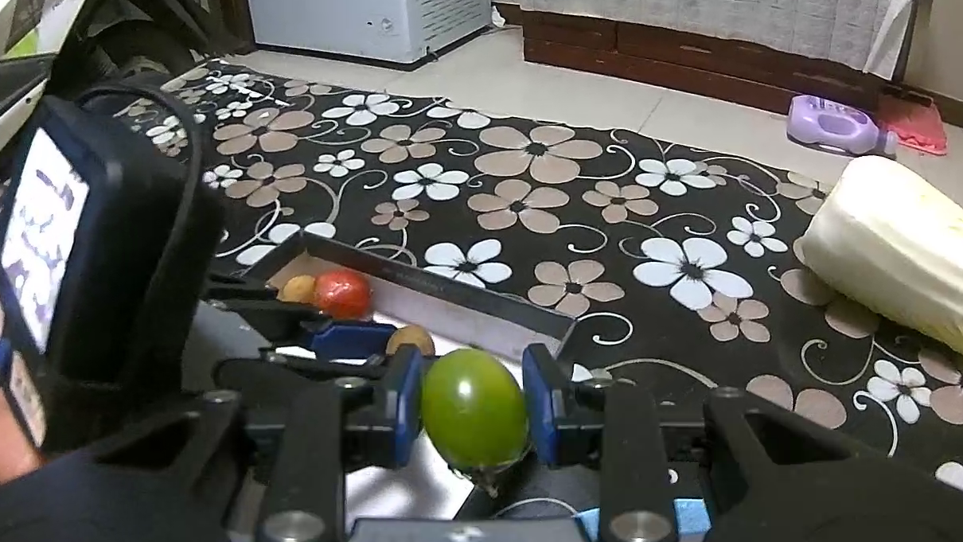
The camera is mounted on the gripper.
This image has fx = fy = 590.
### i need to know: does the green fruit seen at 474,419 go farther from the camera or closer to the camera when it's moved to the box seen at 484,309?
Farther

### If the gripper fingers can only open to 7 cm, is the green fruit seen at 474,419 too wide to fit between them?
Nope

